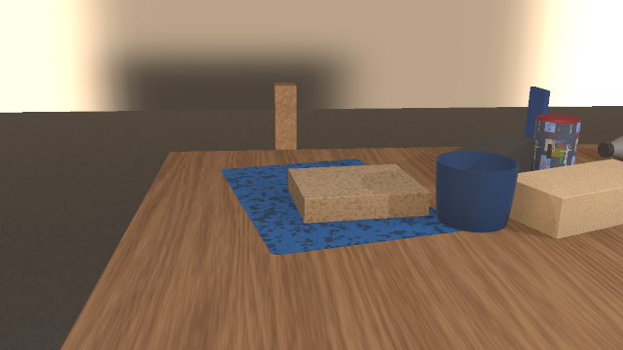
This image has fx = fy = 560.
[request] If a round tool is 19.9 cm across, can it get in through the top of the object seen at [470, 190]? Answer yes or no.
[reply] No
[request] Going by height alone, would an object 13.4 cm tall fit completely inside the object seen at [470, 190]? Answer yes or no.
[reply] No
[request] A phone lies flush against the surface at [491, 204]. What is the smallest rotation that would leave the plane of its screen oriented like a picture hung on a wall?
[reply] 5 degrees
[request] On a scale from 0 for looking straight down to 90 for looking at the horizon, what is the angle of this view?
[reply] 73 degrees
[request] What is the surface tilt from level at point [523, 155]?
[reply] 90 degrees
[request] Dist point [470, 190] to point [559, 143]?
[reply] 33.1 cm
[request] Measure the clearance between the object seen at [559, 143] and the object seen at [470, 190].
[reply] 21.8 cm
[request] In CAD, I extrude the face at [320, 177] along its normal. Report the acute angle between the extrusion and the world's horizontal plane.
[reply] 90 degrees
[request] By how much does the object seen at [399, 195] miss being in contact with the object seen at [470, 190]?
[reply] 0.7 cm
